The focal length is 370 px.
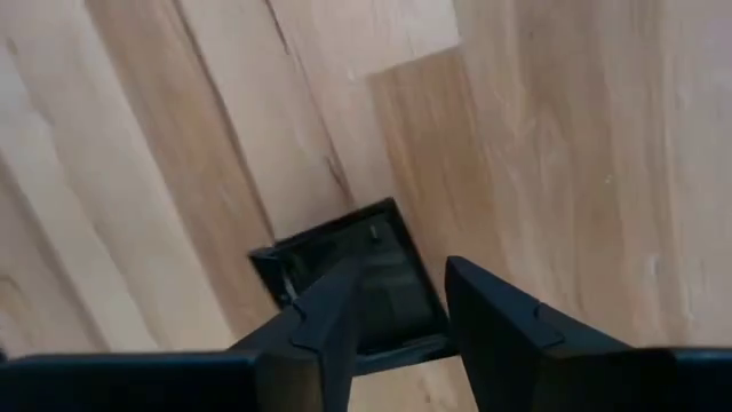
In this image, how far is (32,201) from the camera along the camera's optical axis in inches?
7.40

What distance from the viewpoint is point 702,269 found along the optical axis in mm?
117

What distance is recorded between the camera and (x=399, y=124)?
12.7 centimetres

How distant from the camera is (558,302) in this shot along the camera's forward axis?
0.132 m

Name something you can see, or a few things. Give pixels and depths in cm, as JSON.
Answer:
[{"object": "square plate", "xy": [395, 275], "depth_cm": 13.7}]

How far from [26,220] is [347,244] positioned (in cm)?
18.3

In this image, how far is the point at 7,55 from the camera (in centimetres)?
16.2

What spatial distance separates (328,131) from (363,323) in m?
0.075

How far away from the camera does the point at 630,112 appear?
10.9 centimetres

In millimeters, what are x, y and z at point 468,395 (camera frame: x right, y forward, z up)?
(40, 154, -80)

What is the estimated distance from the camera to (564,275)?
130 millimetres

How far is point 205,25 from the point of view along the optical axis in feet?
0.440

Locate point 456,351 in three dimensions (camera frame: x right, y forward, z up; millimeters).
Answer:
(32, 140, -55)

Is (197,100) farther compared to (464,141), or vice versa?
(197,100)

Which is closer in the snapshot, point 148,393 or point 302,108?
point 148,393

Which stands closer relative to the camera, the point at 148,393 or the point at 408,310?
the point at 148,393

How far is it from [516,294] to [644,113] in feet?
0.244

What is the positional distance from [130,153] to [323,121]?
93 millimetres
